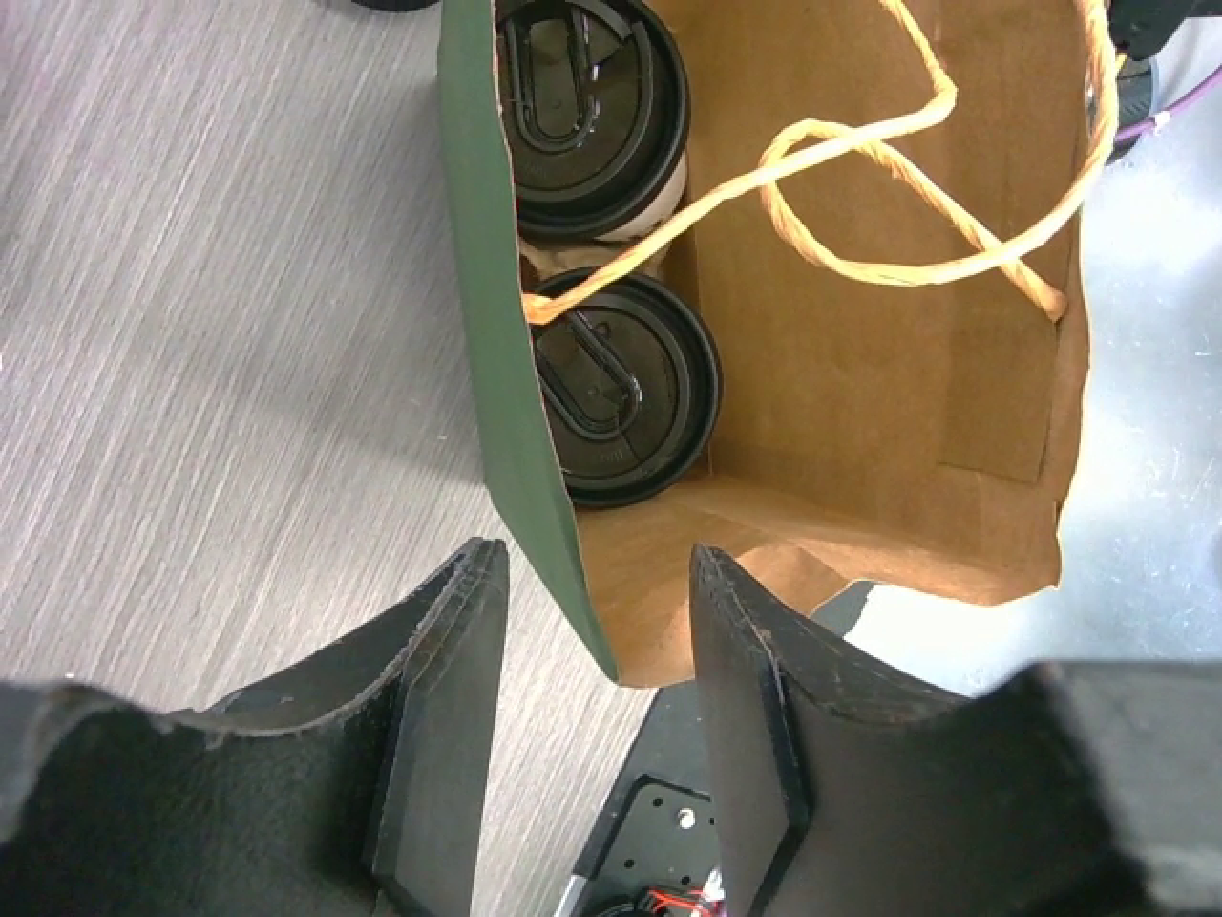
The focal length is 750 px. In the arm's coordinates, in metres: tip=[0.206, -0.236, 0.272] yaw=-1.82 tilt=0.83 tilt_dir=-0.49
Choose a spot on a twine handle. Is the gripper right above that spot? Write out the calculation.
Twine handle: pixel (842, 138)
Going straight down, the gripper lands at: (478, 460)
Gap right in the picture ≈ 0.037 m
Gap up in the picture ≈ 0.074 m
Picture right, in the arm's axes = (cos(yaw), sin(yaw)) = (cos(-1.82), sin(-1.82)) = (-0.247, -0.969)
Picture up, in the arm's axes = (-sin(yaw), cos(yaw)) = (0.969, -0.247)
Move = gap right × picture right + gap up × picture up = 0.037 × (-0.247, -0.969) + 0.074 × (0.969, -0.247) = (0.063, -0.054) m
New position = tip + move = (0.206, -0.236) + (0.063, -0.054) = (0.269, -0.290) m
Distance to move = √(0.063² + (-0.054)²) = 0.083 m
Lined up (within 0.02 m)? 0.083 ≥ 0.02, so no
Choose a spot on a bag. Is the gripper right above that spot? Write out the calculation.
Bag: pixel (898, 430)
Going straight down, the gripper lands at: (478, 460)
Gap right in the picture ≈ 0.112 m
Gap up in the picture ≈ 0.021 m
Picture right, in the arm's axes = (cos(yaw), sin(yaw)) = (cos(-1.82), sin(-1.82)) = (-0.247, -0.969)
Picture up, in the arm's axes = (-sin(yaw), cos(yaw)) = (0.969, -0.247)
Move = gap right × picture right + gap up × picture up = 0.112 × (-0.247, -0.969) + 0.021 × (0.969, -0.247) = (-0.007, -0.114) m
New position = tip + move = (0.206, -0.236) + (-0.007, -0.114) = (0.199, -0.350) m
Distance to move = √((-0.007)² + (-0.114)²) = 0.114 m
Lined up (within 0.02 m)? 0.114 ≥ 0.02, so no
